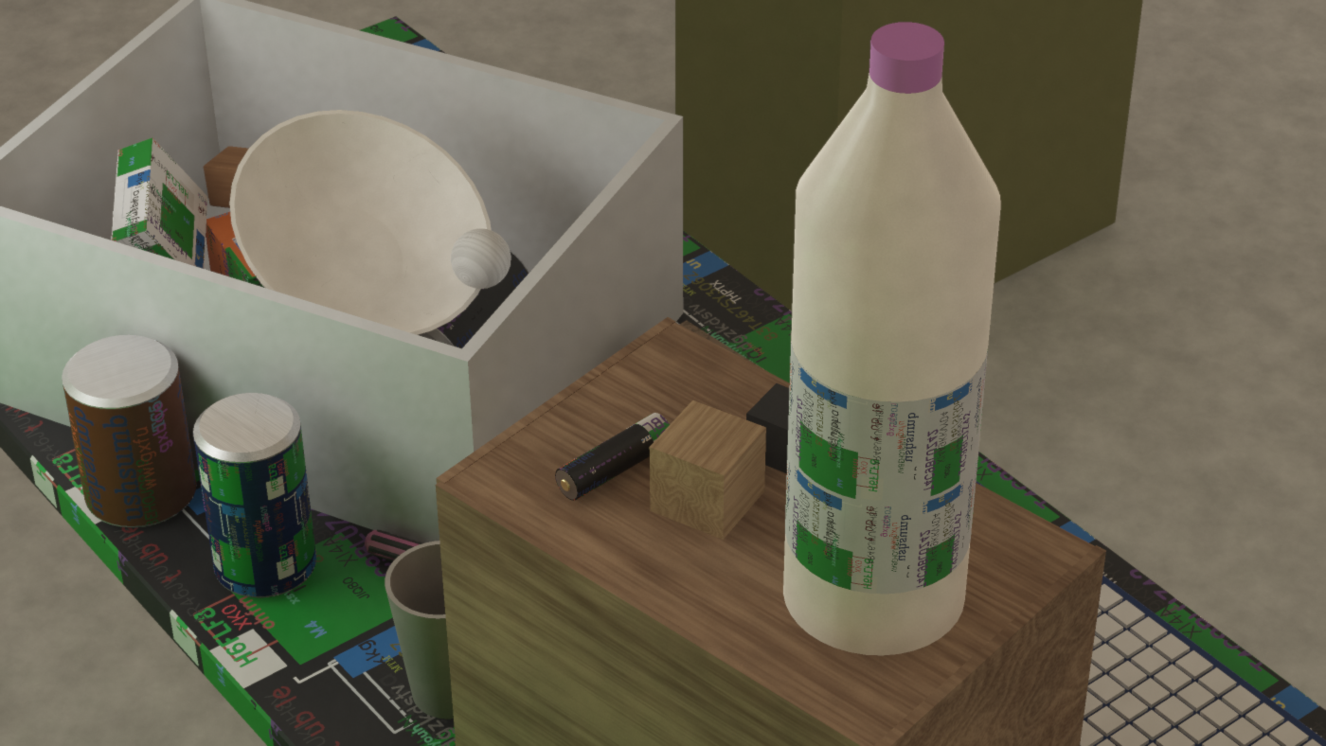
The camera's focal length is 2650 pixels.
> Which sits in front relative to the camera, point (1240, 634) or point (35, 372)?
point (35, 372)
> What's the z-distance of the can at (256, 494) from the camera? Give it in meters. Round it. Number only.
1.6
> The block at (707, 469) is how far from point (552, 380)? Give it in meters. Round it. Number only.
0.5
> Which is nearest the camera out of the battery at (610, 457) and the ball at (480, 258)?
battery
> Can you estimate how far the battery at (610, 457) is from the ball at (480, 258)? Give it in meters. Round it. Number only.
0.4
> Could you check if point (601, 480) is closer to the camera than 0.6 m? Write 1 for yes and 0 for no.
0
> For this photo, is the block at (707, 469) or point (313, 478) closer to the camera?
block at (707, 469)
